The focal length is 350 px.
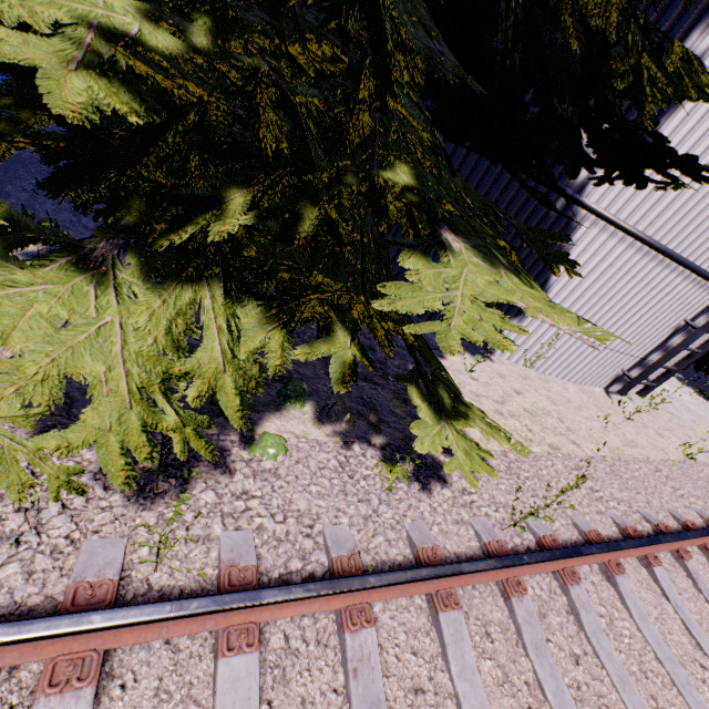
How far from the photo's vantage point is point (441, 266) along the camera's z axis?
6.80 feet

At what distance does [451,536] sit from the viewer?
3.21m

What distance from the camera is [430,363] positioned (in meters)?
3.64

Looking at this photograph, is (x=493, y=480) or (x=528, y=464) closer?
(x=493, y=480)

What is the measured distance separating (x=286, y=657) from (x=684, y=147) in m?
7.05

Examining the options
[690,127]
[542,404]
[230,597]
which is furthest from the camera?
[542,404]

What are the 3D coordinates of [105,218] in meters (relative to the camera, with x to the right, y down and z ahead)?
(-2.32, -1.26, 3.30)

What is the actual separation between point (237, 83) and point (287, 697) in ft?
11.7

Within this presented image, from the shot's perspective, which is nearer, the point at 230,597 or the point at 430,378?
the point at 230,597

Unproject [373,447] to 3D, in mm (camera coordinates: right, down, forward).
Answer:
(207, 990, 3793)

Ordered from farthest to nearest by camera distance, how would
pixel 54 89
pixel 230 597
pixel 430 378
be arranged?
pixel 430 378 > pixel 230 597 > pixel 54 89

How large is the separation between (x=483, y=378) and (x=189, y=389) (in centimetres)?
498

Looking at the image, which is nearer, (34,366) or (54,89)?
(54,89)

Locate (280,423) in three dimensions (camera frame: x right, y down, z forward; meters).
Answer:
(-0.73, 0.69, 3.51)

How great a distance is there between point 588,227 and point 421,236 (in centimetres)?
385

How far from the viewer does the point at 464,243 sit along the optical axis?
232cm

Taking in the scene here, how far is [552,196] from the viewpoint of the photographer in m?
5.14

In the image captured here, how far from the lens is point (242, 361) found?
2477 millimetres

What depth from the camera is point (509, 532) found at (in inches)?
140

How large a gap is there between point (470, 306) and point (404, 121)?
2.20 m

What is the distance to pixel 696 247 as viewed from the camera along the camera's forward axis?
5.60 meters

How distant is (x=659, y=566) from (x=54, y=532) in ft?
18.9

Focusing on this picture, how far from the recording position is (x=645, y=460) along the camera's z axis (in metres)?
6.30
